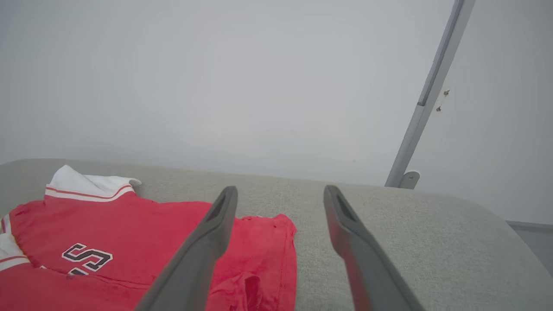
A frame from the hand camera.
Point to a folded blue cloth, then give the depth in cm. Can't see any folded blue cloth
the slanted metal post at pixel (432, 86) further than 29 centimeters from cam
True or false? True
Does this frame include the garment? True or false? True
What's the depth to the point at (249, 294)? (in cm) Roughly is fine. 21 centimeters
